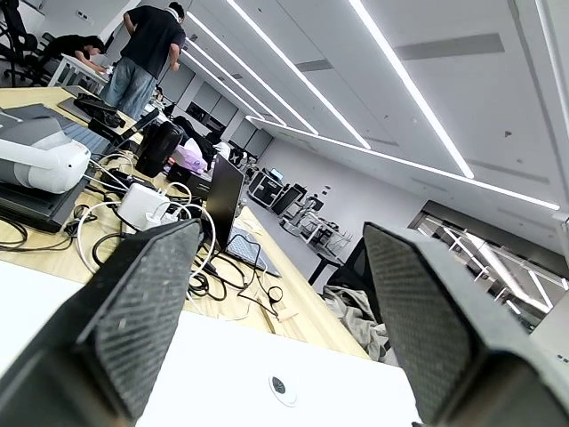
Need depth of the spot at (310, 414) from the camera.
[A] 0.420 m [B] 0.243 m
A
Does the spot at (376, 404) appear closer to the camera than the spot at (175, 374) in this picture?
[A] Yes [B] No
B
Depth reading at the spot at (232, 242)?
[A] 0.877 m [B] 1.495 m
A
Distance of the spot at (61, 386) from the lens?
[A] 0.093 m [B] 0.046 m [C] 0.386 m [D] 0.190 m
B
